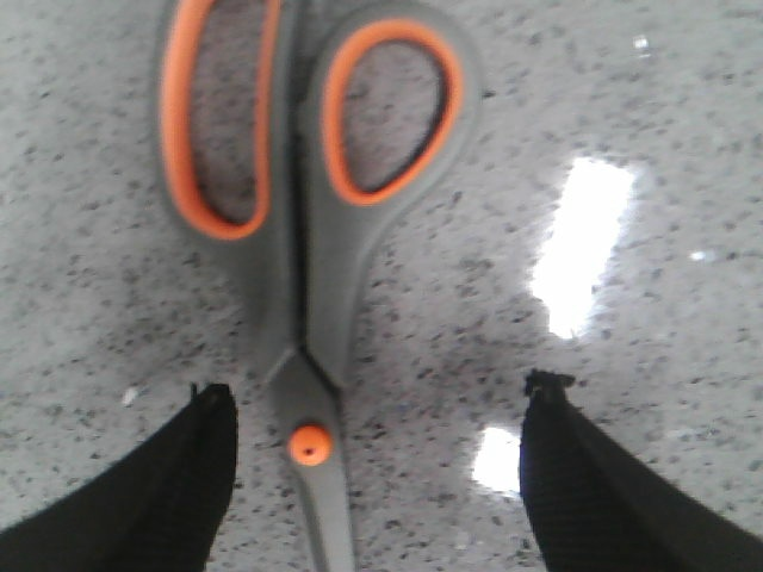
Would a 7 centimetres advance of the TCP along its approach vector fall short of the scissors? -> no
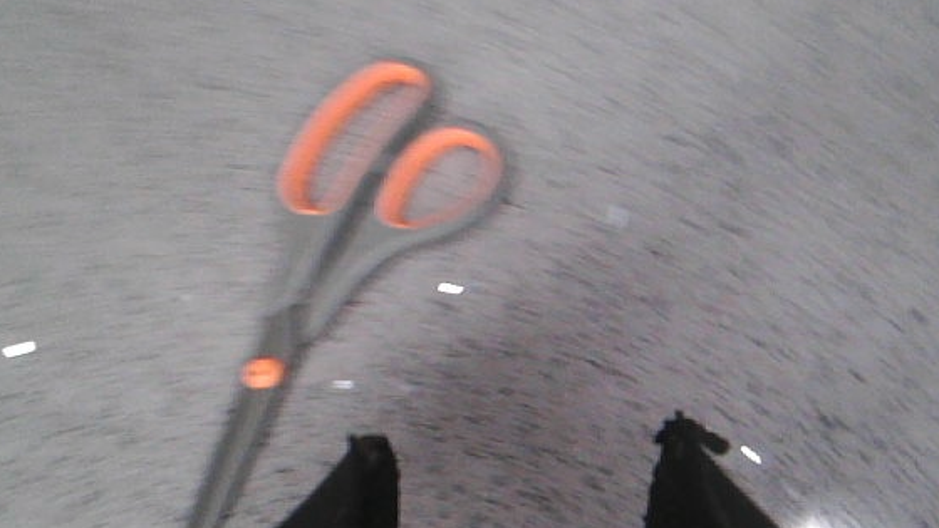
Would a 9 centimetres advance of the TCP along its approach vector fall short of the scissors? -> yes
